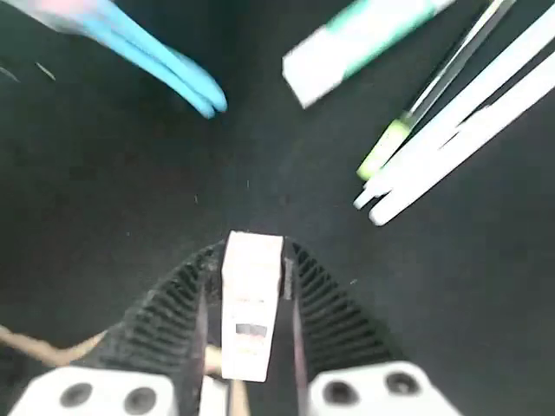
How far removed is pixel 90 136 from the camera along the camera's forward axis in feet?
0.65

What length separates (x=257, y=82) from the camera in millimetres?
191

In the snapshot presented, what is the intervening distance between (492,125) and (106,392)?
20.0 cm

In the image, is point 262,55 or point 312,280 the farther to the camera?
point 262,55

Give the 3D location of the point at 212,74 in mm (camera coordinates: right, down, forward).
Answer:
(-29, -61, 190)

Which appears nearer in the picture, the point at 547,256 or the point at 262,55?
the point at 262,55

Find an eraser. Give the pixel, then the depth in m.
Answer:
(251, 312), 0.129 m

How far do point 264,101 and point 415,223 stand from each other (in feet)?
0.35

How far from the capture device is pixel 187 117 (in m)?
0.20

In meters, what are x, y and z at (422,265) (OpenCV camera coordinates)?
(0.086, 0.036, 0.226)

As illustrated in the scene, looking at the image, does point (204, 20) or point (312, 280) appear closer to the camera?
point (312, 280)

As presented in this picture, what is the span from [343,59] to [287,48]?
3.0cm

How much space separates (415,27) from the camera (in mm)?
184

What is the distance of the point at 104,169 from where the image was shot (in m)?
0.20

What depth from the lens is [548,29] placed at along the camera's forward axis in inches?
7.15

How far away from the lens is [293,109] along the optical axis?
0.20 meters

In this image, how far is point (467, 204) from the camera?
8.40 inches

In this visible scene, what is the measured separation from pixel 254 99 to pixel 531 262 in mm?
181
